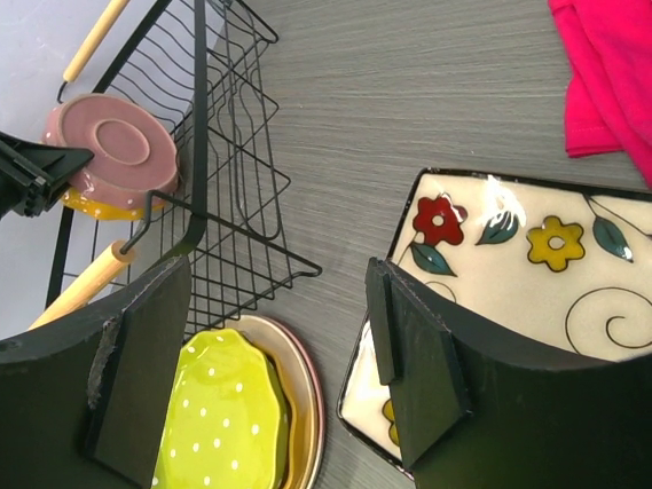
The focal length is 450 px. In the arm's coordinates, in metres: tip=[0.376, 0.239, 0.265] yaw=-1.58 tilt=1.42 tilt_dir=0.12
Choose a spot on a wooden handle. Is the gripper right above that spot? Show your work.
Wooden handle: at (110, 262)
Where the gripper would land: (513, 371)
Offset right in the image: about -0.179 m
Offset up in the image: about 0.061 m
Image right, in the arm's axes = (cos(yaw), sin(yaw)) = (cos(-1.58), sin(-1.58)) = (-0.009, -1.000)
Image up, in the arm's axes = (-sin(yaw), cos(yaw)) = (1.000, -0.009)
Move = offset right * image right + offset up * image up = -0.179 * (-0.009, -1.000) + 0.061 * (1.000, -0.009) = (0.063, 0.178) m
New position = tip + move = (0.376, 0.239) + (0.063, 0.178) = (0.439, 0.417) m
Length of the move = sqrt(0.063^2 + 0.178^2) = 0.189 m
Lined up (within 0.02 m)? 0.189 >= 0.02, so no
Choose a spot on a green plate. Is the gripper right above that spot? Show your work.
Green plate: at (225, 434)
Where the gripper would land: (513, 371)
Offset right in the image: about -0.250 m
Offset up in the image: about -0.034 m
Image right, in the arm's axes = (cos(yaw), sin(yaw)) = (cos(-1.58), sin(-1.58)) = (-0.009, -1.000)
Image up, in the arm's axes = (-sin(yaw), cos(yaw)) = (1.000, -0.009)
Move = offset right * image right + offset up * image up = -0.250 * (-0.009, -1.000) + (-0.034) * (1.000, -0.009) = (-0.032, 0.250) m
New position = tip + move = (0.376, 0.239) + (-0.032, 0.250) = (0.344, 0.489) m
Length of the move = sqrt((-0.032)^2 + 0.250^2) = 0.252 m
Lined up (within 0.02 m)? 0.252 >= 0.02, so no
